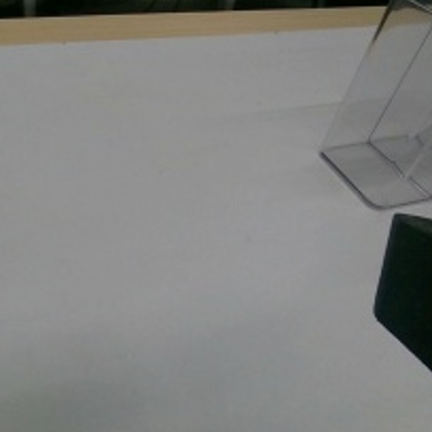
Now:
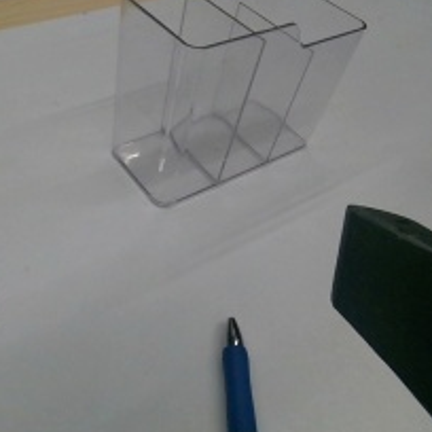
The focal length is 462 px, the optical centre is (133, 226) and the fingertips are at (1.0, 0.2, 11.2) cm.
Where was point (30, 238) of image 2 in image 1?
[246, 215]
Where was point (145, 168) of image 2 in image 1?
[357, 172]
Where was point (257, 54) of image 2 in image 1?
out of view
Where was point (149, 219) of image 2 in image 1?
[362, 218]
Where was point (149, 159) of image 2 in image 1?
[360, 165]
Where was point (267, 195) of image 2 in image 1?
out of view
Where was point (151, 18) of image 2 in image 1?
out of view
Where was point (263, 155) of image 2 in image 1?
out of view
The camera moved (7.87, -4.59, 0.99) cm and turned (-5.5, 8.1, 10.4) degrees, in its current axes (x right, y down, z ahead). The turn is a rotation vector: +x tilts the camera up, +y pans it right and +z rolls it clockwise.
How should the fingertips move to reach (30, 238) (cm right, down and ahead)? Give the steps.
Same point in image 1: (246, 215)
Lens distortion: small
Without the rotation = (246, 215) rotated by (5.5, -8.1, -10.4) degrees = (172, 157)
Disparity in x = 172 - 30 = 142 px
Pixels from centre = 172 - 133 = 39 px
Depth = (focal length * move right - pixels from centre * move ahead) / disparity = (462 * 7.87 - 39 * 0.99) / 142 = (3635.94 - 38.61) / 142 = 3597.33 / 142 = 25.3 cm
Right of the camera = (x - centre x) * depth / focal length = (30 - 133) * 25.3 / 462 = -5.6 cm
Down from the camera = (y - centre y) * depth / focal length = (238 - 226) * 25.3 / 462 = 0.7 cm
Offset = (right, down, depth) - fingertips = (-5.6, 0.7, 25.3) - (1.0, 0.2, 11.2) = (-6.6, 0.5, 14.1) cm
Between the fingers? no
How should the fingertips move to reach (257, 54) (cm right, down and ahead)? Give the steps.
Same point in image 1: out of view, so can't triangulate
Estimated depth ~ 21.3 cm
Right of the camera = (x - centre x) * depth / focal length = (257 - 133) * 21.3 / 462 = 5.7 cm
Down from the camera = (y - centre y) * depth / focal length = (54 - 226) * 21.3 / 462 = -7.9 cm
Offset = (right, down, depth) - fingertips = (5.7, -7.9, 21.3) - (1.0, 0.2, 11.2) = (4.7, -8.1, 10.1) cm
Between the fingers? no
